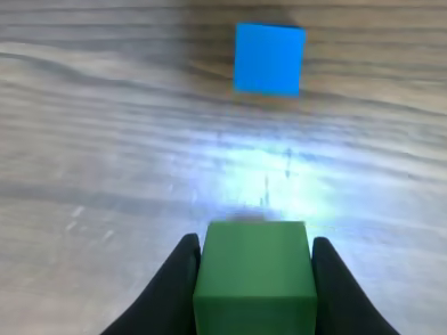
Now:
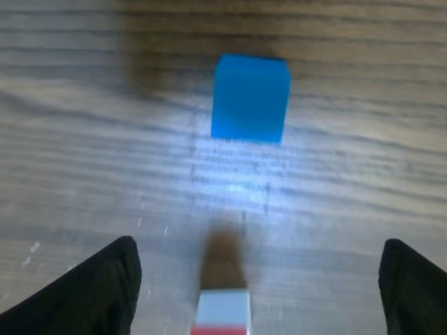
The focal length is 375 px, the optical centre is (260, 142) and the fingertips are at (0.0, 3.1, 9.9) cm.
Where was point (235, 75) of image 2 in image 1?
[255, 37]
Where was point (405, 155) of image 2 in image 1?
[420, 119]
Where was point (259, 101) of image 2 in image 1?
[277, 54]
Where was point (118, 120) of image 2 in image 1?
[155, 88]
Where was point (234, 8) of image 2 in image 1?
out of view
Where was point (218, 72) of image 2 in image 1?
[238, 34]
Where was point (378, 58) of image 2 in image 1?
[389, 23]
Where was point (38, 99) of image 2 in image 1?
[87, 70]
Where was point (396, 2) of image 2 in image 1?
out of view
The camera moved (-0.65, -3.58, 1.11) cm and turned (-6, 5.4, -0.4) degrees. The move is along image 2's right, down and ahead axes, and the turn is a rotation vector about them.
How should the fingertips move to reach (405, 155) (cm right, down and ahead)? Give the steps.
Same point in image 1: (420, 119)
Lens distortion: small
Without the rotation = (420, 119) rotated by (6, -5.4, 0.4) degrees = (382, 82)
Shift in y = 82 − 155 = -73 px
Pixels from centre = 82 − 142 = -60 px
Depth = (focal length × move down − pixels from centre × move ahead) ÷ shift = (375 × (-3.58) − (-60) × 1.11) ÷ (-73) = (-1342.5 − (-66.6)) ÷ (-73) = -1275.9 ÷ (-73) = 17.5 cm
Right of the camera = (x − centre x) × depth ÷ focal length = (405 − 260) × 17.5 ÷ 375 = 6.8 cm
Down from the camera = (y − centre y) × depth ÷ focal length = (155 − 142) × 17.5 ÷ 375 = 0.6 cm
From the fingertips = (right, down, depth) − fingertips = (6.8, 0.6, 17.5) − (0.0, 3.1, 9.9) = (6.8, -2.5, 7.6) cm
Between the fingers? no
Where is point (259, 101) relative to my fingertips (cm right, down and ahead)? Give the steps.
Same point in image 1: (277, 54)
Lens distortion: small
Without the rotation = (277, 54) rotated by (6, -5.4, 0.4) degrees = (242, 11)
Shift in y = 11 − 101 = -90 px
Pixels from centre = 11 − 142 = -131 px
Depth = (focal length × move down − pixels from centre × move ahead) ÷ shift = (375 × (-3.58) − (-131) × 1.11) ÷ (-90) = (-1342.5 − (-145.41)) ÷ (-90) = -1197.09 ÷ (-90) = 13.3 cm
Right of the camera = (x − centre x) × depth ÷ focal length = (259 − 260) × 13.3 ÷ 375 = 0.0 cm
Down from the camera = (y − centre y) × depth ÷ focal length = (101 − 142) × 13.3 ÷ 375 = -1.5 cm
From the fingertips = (right, down, depth) − fingertips = (0.0, -1.5, 13.3) − (0.0, 3.1, 9.9) = (0.0, -4.6, 3.4) cm
Between the fingers? no
